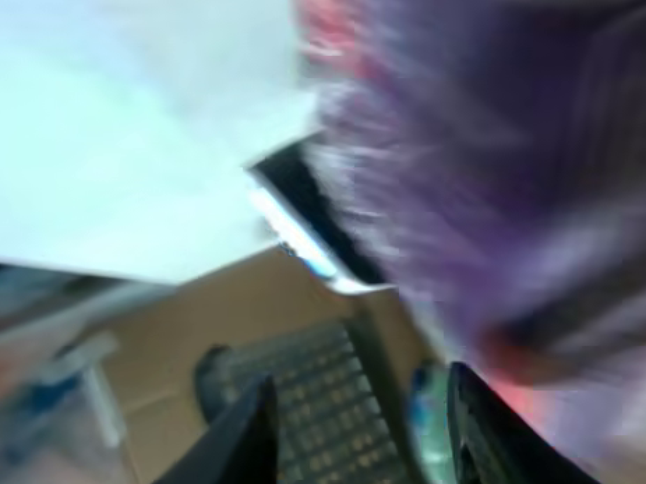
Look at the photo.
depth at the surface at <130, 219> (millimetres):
526
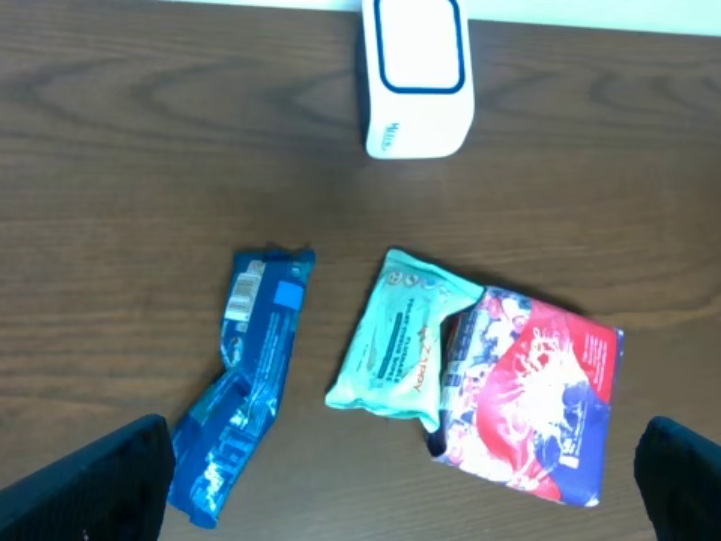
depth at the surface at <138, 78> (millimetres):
415
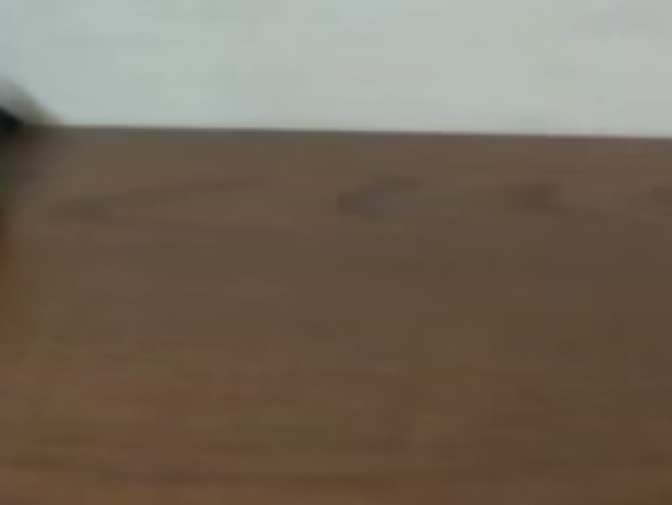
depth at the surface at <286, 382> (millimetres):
399
